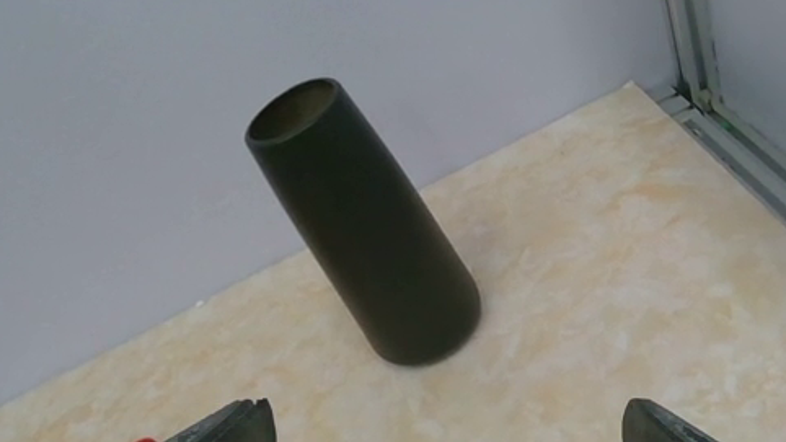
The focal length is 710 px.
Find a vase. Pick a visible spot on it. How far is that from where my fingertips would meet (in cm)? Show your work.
Where the fingertips would meet: pixel (441, 414), depth ~ 14.9 cm
Vase: pixel (380, 247), depth ~ 48.0 cm
Ahead = object depth - fingertip depth = 48.0 - 14.9 = 33.1 cm
Right of the fingertips ~ -5.0 cm
Down from the fingertips ~ -6.8 cm
Straight-line distance = sqrt(ahead**2 + right**2 + down**2) = sqrt(33.1**2 + (-5.0)**2 + (-6.8)**2) = 34.2 cm
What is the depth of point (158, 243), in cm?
69.5
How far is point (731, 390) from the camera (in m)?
0.440
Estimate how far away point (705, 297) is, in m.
0.494
